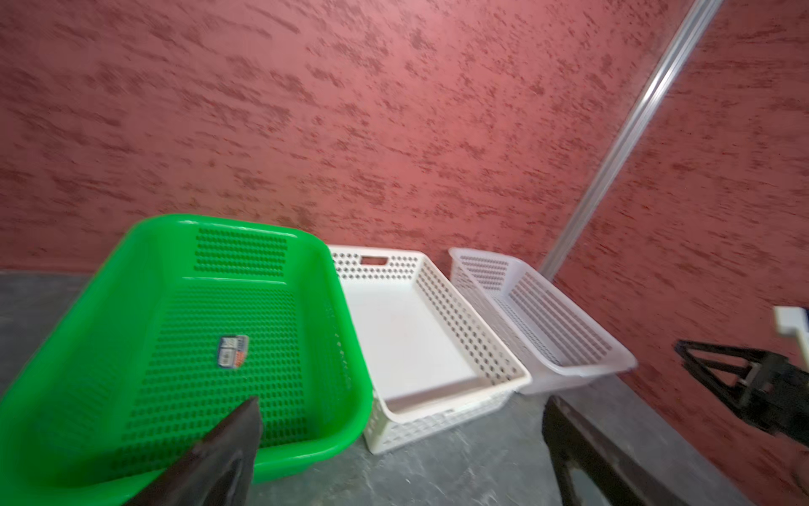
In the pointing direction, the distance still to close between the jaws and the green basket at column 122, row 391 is 14 cm.
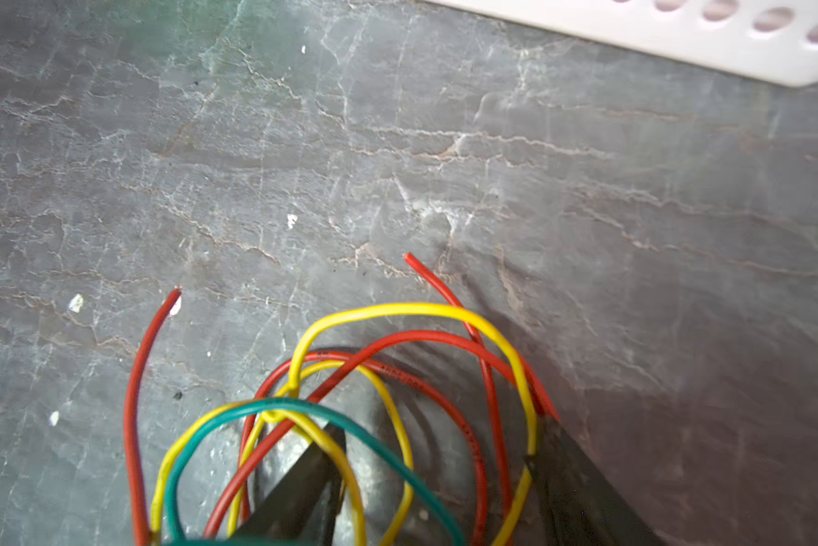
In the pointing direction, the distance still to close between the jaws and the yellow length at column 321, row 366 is 2 cm.
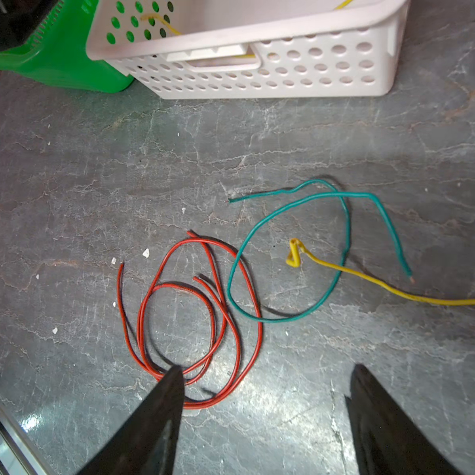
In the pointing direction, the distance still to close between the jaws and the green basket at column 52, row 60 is 22 cm.
